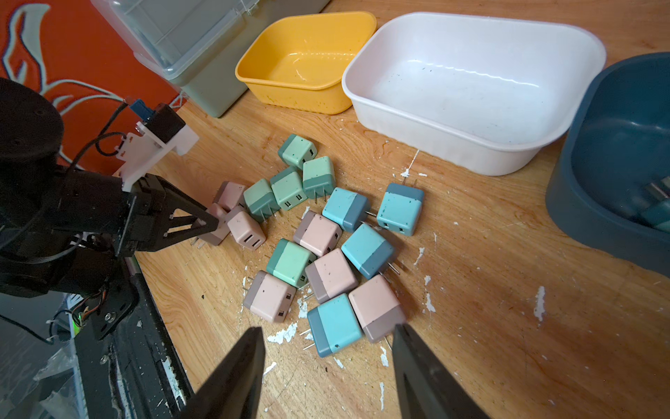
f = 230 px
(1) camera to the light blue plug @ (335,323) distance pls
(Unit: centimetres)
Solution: 22.8 cm
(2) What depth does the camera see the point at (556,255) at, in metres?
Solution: 0.212 m
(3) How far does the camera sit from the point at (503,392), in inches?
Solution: 7.4 in
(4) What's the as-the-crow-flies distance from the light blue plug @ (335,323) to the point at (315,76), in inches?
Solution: 16.0 in
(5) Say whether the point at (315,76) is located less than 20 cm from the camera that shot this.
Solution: No
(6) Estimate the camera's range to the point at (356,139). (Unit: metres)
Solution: 0.356 m
